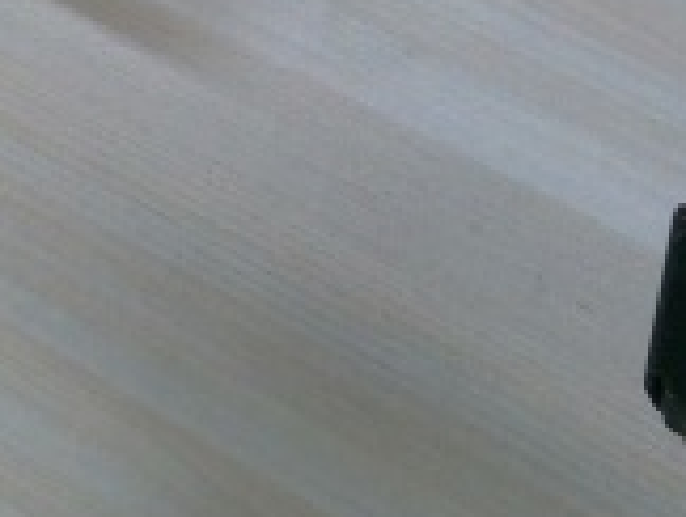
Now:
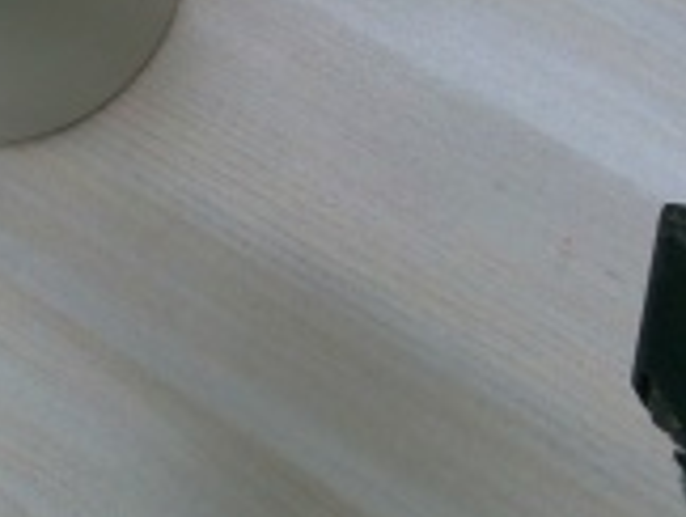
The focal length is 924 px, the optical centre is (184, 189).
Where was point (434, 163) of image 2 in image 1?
[414, 209]
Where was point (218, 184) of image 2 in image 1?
[215, 236]
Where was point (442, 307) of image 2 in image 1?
[428, 342]
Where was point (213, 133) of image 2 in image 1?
[209, 189]
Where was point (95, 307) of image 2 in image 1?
[104, 355]
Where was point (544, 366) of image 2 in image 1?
[525, 394]
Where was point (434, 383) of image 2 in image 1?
[424, 414]
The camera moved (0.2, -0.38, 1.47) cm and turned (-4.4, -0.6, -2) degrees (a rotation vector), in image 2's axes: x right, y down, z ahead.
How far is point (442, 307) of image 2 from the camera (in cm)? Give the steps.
Match in image 1: (428, 342)
Lens distortion: small
Without the rotation = (428, 342) rotated by (4.4, 0.6, 2) degrees = (432, 279)
Parallax in y = 279 - 307 = -28 px
Pixels from centre = 279 - 189 = 90 px
Depth = (focal length * move down - pixels from centre * move ahead) / parallax = (924 * (-0.38) - 90 * 1.47) / (-28) = (-351.12 - 132.3) / (-28) = -483.42 / (-28) = 17.3 cm
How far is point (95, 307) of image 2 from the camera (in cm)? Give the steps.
Match in image 1: (104, 355)
Lens distortion: small
Without the rotation = (104, 355) rotated by (4.4, 0.6, 2) degrees = (110, 280)
Parallax in y = 280 - 307 = -27 px
Pixels from centre = 280 - 189 = 91 px
Depth = (focal length * move down - pixels from centre * move ahead) / parallax = (924 * (-0.38) - 91 * 1.47) / (-27) = (-351.12 - 133.77) / (-27) = -484.89 / (-27) = 18.0 cm
